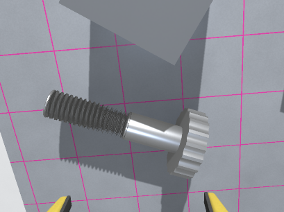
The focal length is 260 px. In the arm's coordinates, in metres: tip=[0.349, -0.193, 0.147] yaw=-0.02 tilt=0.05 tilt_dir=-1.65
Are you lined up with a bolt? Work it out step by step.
Bolt: at (139, 130)
Going straight down, the gripper lands at: (142, 140)
Offset right in the image: about 0.001 m
Offset up in the image: about 0.023 m
Image right, in the arm's axes = (cos(yaw), sin(yaw)) = (cos(-0.02), sin(-0.02)) = (1.000, -0.020)
Image up, in the arm's axes = (-sin(yaw), cos(yaw)) = (0.020, 1.000)
Move = offset right * image right + offset up * image up = 0.001 * (1.000, -0.020) + 0.023 * (0.020, 1.000) = (0.001, 0.023) m
Target = tip + move = (0.349, -0.193) + (0.001, 0.023) = (0.350, -0.170) m
Distance to move = sqrt(0.001^2 + 0.023^2) = 0.023 m
Lined up (within 0.02 m)? 0.023 >= 0.02, so no
